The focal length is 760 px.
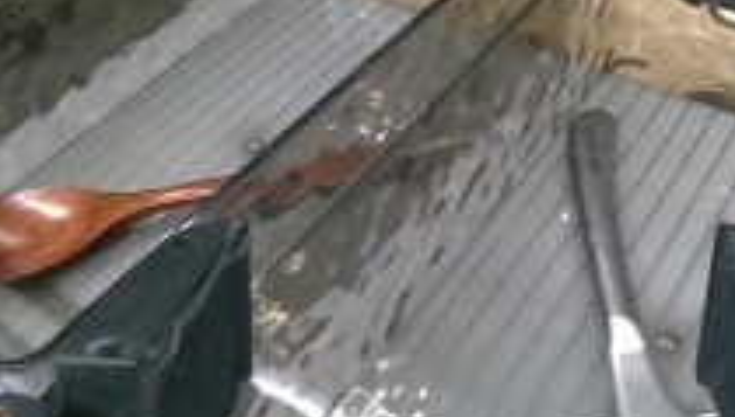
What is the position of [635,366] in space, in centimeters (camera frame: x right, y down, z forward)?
(8.2, 4.8, 22.9)

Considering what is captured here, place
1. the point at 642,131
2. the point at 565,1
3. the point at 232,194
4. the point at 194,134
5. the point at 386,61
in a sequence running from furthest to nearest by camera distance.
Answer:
the point at 194,134
the point at 642,131
the point at 565,1
the point at 386,61
the point at 232,194

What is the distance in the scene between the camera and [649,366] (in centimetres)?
22.9

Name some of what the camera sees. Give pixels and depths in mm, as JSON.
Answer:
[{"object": "metal knife", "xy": [642, 373], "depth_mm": 227}, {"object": "brown wooden spoon", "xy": [36, 222], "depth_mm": 281}]

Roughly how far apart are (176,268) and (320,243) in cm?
11.5

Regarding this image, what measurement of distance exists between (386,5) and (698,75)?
0.501 feet

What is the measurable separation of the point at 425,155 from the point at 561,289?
0.070 meters

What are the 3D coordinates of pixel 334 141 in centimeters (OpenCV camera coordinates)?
(-0.9, -1.9, 22.2)

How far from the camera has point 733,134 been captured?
292mm

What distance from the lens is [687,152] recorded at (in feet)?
0.943

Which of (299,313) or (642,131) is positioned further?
(642,131)

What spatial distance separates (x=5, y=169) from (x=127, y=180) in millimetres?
54

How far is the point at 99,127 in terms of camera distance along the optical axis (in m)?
0.341

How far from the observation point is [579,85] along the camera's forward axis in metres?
0.304

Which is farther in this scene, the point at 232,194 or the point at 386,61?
the point at 386,61

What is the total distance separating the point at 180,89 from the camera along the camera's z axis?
0.352 meters

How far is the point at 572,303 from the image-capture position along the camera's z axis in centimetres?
24.9

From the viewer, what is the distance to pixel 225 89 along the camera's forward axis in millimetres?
348
